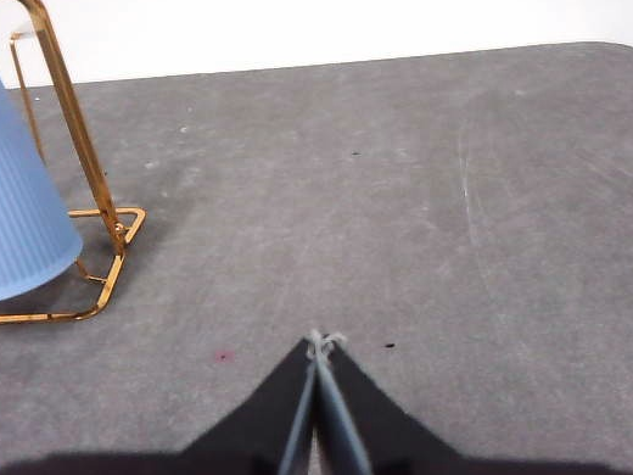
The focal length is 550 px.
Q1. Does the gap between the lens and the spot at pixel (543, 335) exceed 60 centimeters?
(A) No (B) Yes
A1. (A) No

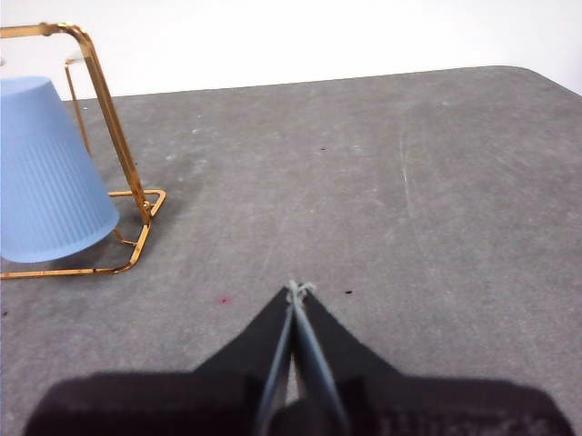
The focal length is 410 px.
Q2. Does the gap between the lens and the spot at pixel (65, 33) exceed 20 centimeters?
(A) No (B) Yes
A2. (B) Yes

